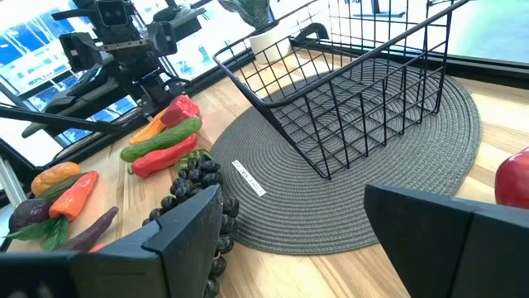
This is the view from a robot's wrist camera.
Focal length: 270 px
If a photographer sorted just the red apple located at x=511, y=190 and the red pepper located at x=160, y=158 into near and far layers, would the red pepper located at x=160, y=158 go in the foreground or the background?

the background

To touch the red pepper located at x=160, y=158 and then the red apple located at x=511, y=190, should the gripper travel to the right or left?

right

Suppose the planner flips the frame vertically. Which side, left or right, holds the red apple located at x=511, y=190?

right

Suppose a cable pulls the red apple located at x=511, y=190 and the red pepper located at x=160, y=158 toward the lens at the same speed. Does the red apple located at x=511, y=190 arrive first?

yes

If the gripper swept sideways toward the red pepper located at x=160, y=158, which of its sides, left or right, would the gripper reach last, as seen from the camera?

left

